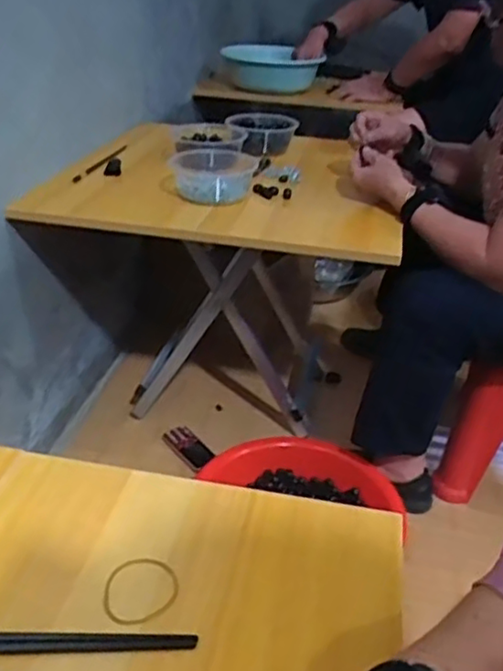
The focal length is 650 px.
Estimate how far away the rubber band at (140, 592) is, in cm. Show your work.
Edge pixels: (103, 591), (178, 591)
Real size ≈ 4.8 cm
Size in pixels = 178 - 103 = 75 px
Distance from the camera = focal length · real size / size in pixels = 650 · 4.8 / 75 = 41.6 cm
